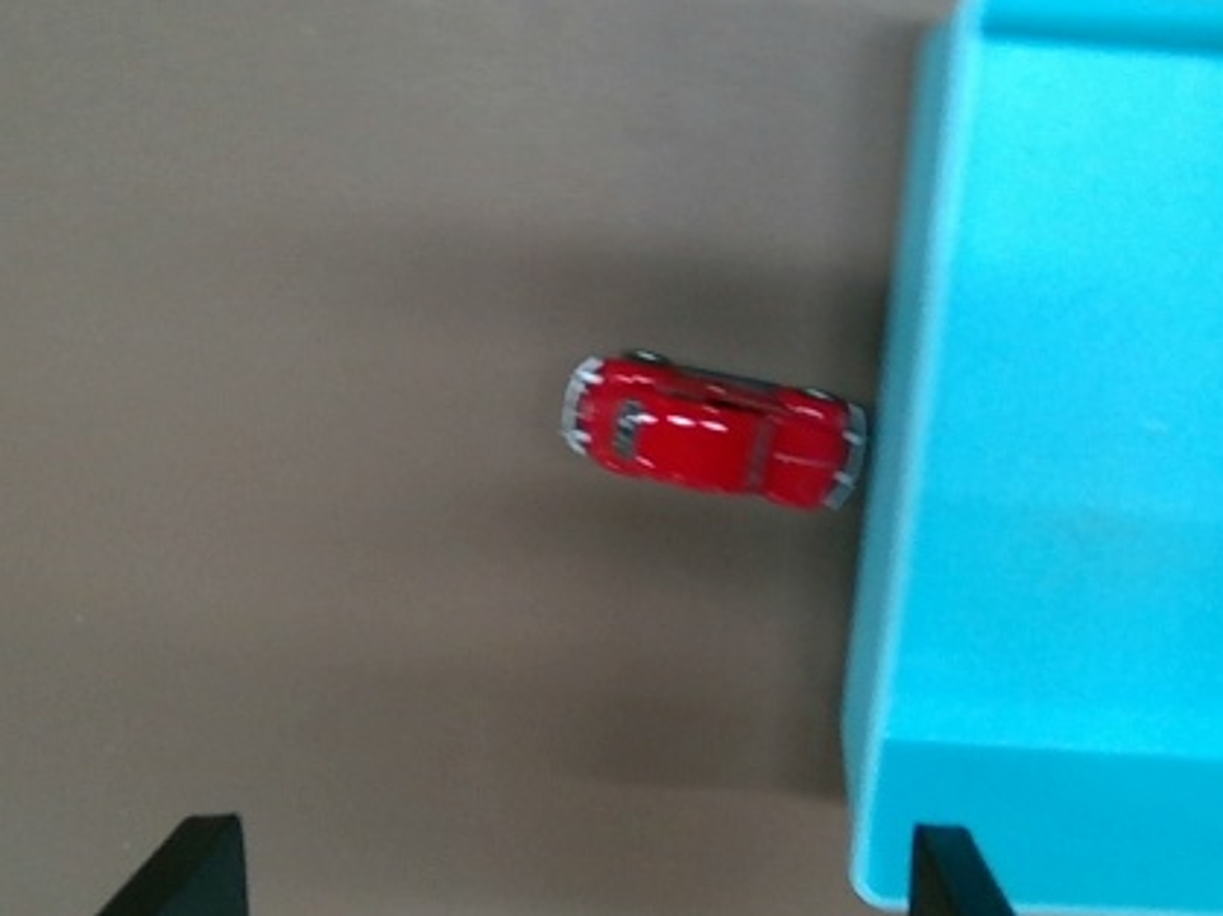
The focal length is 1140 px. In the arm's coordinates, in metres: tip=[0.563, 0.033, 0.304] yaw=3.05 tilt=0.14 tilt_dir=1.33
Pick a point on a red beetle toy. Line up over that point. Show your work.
Red beetle toy: pixel (650, 419)
Going straight down, the gripper lands at: (641, 416)
Error right in the picture ≈ 0.003 m
Error up in the picture ≈ -0.002 m
Picture right, in the arm's axes = (cos(yaw), sin(yaw)) = (cos(3.05), sin(3.05)) = (-0.996, 0.091)
Picture up, in the arm's axes = (-sin(yaw), cos(yaw)) = (-0.091, -0.996)
Move = error right × picture right + error up × picture up = 0.003 × (-0.996, 0.091) + (-0.002) × (-0.091, -0.996) = (-0.003, 0.002) m
New position = tip + move = (0.563, 0.033) + (-0.003, 0.002) = (0.560, 0.035) m
Distance to move = √((-0.003)² + 0.002²) = 0.004 m
Lined up before moving (within 0.02 m)? 0.004 < 0.02, so yes
